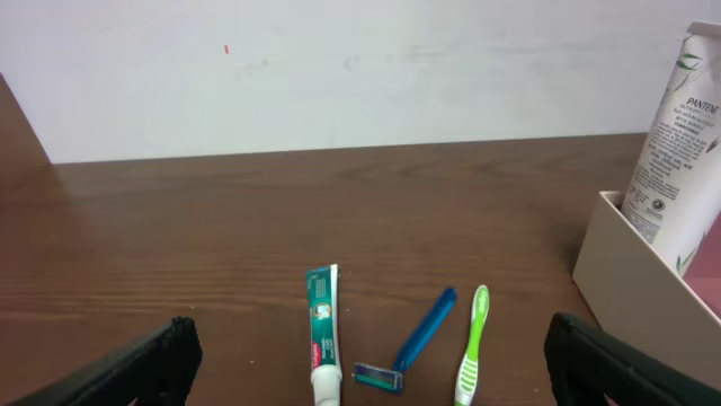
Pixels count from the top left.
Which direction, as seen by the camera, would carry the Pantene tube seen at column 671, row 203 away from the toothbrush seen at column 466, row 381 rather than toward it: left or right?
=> right
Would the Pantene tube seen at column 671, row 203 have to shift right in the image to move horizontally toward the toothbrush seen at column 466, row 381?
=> no
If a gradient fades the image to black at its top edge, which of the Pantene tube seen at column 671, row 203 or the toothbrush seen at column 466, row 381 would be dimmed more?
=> the Pantene tube
